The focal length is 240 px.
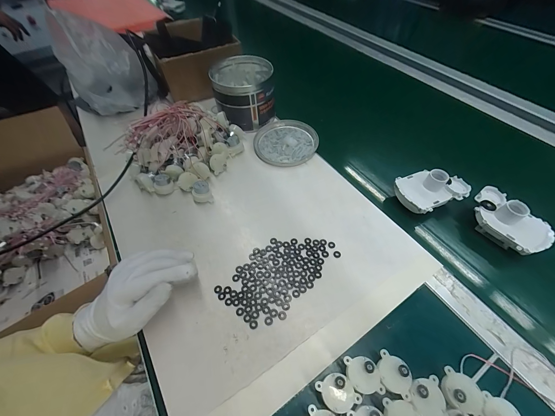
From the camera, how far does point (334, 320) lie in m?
0.30

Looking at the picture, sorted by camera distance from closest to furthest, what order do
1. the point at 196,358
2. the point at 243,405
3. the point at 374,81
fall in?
the point at 243,405 → the point at 196,358 → the point at 374,81

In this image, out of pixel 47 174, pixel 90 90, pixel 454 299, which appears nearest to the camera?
pixel 454 299

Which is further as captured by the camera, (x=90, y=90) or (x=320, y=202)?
(x=90, y=90)

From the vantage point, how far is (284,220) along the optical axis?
1.268ft

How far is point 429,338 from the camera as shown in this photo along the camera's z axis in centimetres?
28.5

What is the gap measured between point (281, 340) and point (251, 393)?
0.06 m

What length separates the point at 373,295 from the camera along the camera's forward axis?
12.52 inches

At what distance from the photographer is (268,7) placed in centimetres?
92.5

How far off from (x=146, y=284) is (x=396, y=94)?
2.886ft

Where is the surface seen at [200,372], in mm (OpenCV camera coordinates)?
(-88, 189, 274)

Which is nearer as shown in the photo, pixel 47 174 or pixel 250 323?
pixel 250 323

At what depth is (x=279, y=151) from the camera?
48.4cm

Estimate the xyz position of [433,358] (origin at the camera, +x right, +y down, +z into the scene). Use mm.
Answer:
(178, 171, 271)

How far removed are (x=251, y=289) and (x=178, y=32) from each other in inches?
27.45

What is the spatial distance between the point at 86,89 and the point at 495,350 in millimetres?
799

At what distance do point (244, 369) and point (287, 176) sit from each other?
302mm

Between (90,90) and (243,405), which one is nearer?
(243,405)

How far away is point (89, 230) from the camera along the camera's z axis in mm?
531

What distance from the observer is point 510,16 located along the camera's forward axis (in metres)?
0.97

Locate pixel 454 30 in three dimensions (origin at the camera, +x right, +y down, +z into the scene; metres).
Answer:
(0.767, -0.770, 1.033)

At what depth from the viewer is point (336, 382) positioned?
0.789 feet

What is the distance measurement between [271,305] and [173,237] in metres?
0.18
